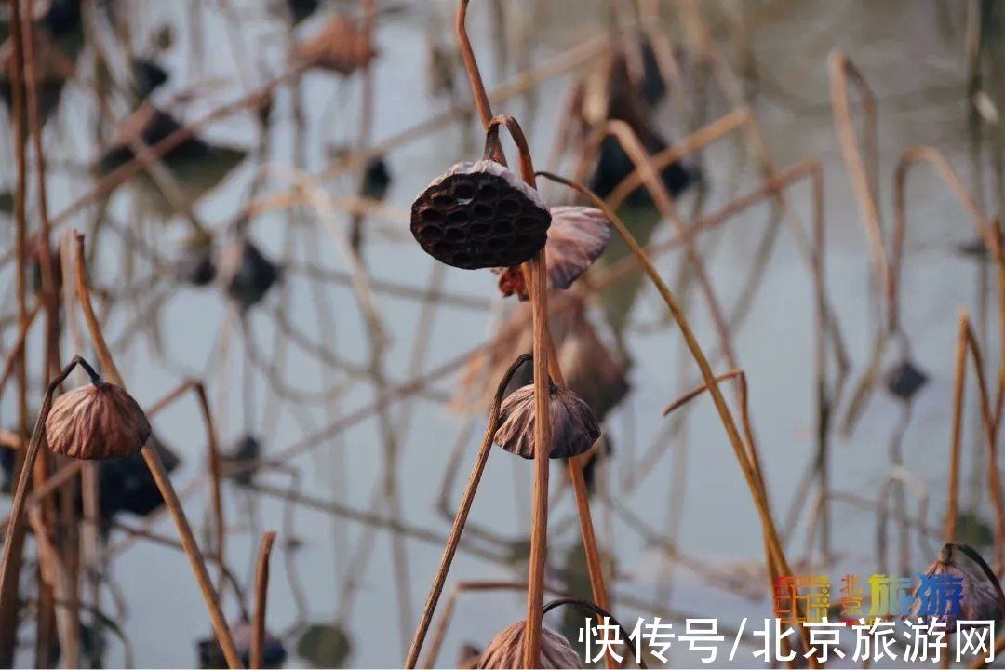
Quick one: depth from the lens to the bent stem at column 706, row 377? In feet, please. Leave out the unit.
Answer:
4.9
